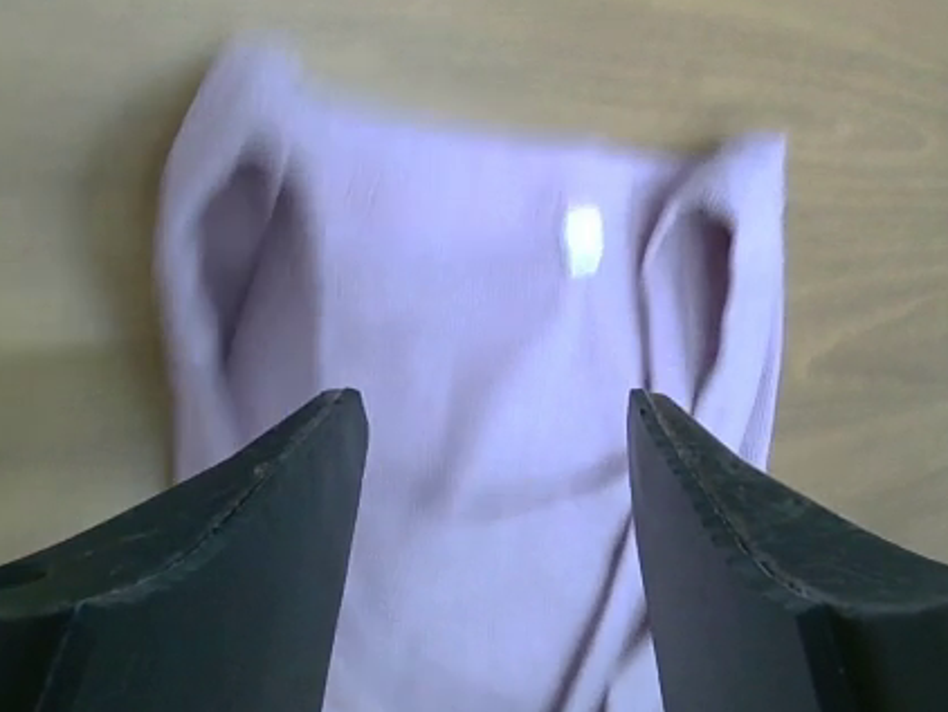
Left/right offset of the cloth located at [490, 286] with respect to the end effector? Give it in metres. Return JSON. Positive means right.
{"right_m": -0.005}
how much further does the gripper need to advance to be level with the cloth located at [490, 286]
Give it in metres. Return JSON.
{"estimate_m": 0.079}
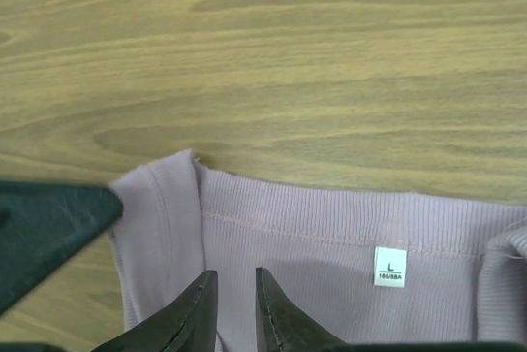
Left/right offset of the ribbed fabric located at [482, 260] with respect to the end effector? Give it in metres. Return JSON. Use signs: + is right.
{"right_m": 0.093}
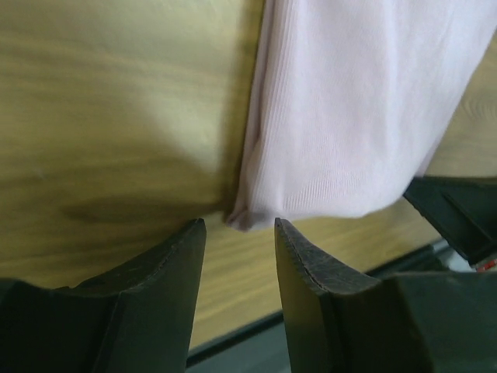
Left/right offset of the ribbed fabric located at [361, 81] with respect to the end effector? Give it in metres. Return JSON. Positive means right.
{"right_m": 0.065}
